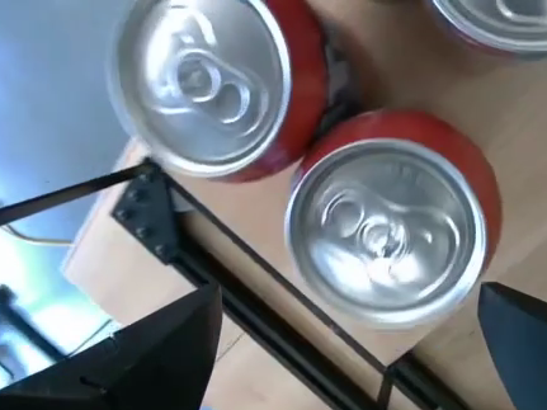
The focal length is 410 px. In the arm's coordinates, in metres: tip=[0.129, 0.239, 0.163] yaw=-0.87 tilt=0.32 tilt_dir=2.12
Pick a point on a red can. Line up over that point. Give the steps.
Red can: pixel (383, 235)
Where the gripper would land: (381, 252)
Offset right in the picture ≈ 0.001 m
Offset up in the picture ≈ 0.006 m
Picture right, in the arm's axes = (cos(yaw), sin(yaw)) = (cos(-0.87), sin(-0.87)) = (0.645, -0.764)
Picture up, in the arm's axes = (-sin(yaw), cos(yaw)) = (0.764, 0.645)
Move = offset right × picture right + offset up × picture up = 0.001 × (0.645, -0.764) + 0.006 × (0.764, 0.645) = (0.005, 0.003) m
Target = tip + move = (0.129, 0.239) + (0.005, 0.003) = (0.134, 0.242) m
Distance to move = √(0.005² + 0.003²) = 0.006 m
Lined up before the move (within 0.02 m)? 0.006 < 0.02, so yes
